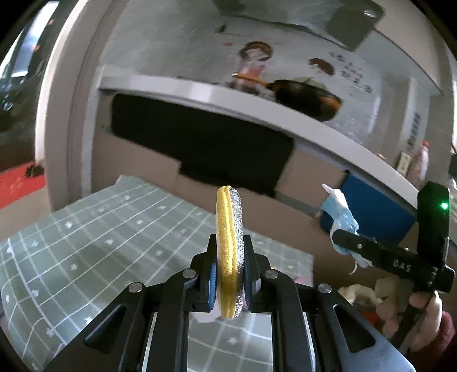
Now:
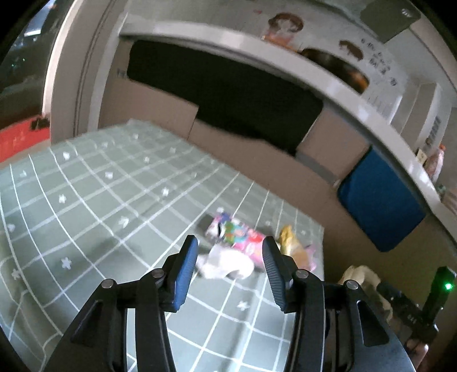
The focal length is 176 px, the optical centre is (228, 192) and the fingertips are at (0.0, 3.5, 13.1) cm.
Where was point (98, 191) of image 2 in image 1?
[102, 259]
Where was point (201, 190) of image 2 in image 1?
[190, 246]
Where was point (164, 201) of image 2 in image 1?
[159, 262]
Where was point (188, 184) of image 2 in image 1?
[179, 242]
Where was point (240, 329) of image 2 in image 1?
[231, 359]
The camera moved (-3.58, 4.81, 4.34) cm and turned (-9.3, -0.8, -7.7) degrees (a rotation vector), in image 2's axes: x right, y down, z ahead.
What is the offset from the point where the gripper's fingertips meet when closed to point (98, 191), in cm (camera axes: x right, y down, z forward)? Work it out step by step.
In image 1: (102, 259)
Lens distortion: too large to triangulate
Depth ≈ 21.1 cm
Right of the camera ≈ -19.7 cm
Down from the camera ≈ -0.2 cm
From the fingertips = (right, down, depth) − fingertips = (-19.7, -0.2, 21.1) − (0.0, 3.5, 13.1) = (-19.7, -3.7, 8.0) cm
Would the fingertips close on that exact spot? no
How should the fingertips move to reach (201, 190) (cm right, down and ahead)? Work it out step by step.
In image 1: (190, 246)
Lens distortion: too large to triangulate
Depth ≈ 33.7 cm
Right of the camera = (x − centre x) × depth / focal length = (201 − 228) × 33.7 / 176 = -5.2 cm
Down from the camera = (y − centre y) × depth / focal length = (190 − 192) × 33.7 / 176 = -0.4 cm
From the fingertips = (right, down, depth) − fingertips = (-5.2, -0.4, 33.7) − (0.0, 3.5, 13.1) = (-5.2, -3.9, 20.6) cm
Would the fingertips close on that exact spot? no
